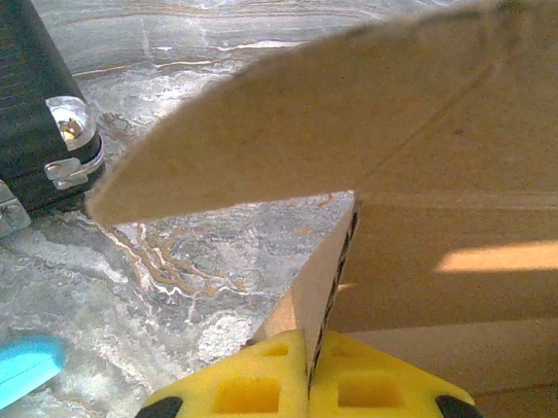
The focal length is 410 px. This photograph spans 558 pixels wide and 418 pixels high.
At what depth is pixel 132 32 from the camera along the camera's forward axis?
0.271 metres

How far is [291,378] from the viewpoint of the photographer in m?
0.069

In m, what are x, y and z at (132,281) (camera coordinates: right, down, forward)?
(-0.071, 0.035, 0.201)

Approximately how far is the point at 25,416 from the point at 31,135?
113 mm

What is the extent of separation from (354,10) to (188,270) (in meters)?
0.262

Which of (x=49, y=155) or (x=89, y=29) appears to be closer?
(x=49, y=155)

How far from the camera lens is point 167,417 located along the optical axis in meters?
0.060

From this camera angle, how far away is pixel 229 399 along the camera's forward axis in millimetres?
71

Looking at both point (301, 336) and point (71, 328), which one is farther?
point (71, 328)

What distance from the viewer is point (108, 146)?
23.0 cm

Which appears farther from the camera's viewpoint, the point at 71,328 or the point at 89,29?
the point at 89,29

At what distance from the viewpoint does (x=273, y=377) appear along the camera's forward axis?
70 mm

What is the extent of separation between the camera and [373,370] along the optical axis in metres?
0.070

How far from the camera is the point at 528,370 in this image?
179 millimetres

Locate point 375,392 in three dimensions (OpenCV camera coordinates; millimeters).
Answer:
(17, 32, 70)

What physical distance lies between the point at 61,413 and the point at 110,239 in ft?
0.256

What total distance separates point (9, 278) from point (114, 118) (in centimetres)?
10.1
